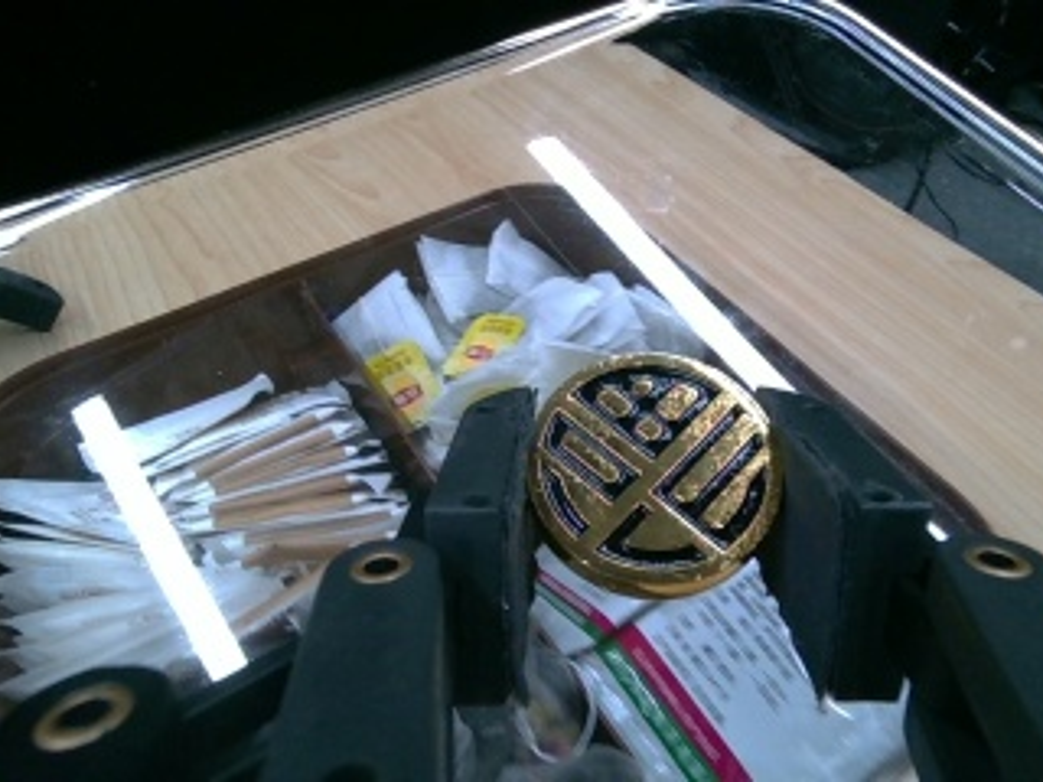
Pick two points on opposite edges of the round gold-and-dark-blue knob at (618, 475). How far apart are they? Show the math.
Physical size ≈ 2.8 cm
Edge pixels: (529, 475), (780, 475)
Size in the image = 780 - 529 = 251 px
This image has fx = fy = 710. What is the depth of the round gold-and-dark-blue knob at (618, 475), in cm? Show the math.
Distance from the camera = focal length · physical size / size in the image = 710 · 2.8 / 251 = 7.9 cm
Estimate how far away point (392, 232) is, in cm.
29.0
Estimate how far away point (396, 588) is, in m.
0.06
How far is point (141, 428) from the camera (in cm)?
25.2
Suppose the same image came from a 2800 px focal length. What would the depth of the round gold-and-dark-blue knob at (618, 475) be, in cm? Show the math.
Distance from the camera = focal length · physical size / size in the image = 2800 · 2.8 / 251 = 31.2 cm
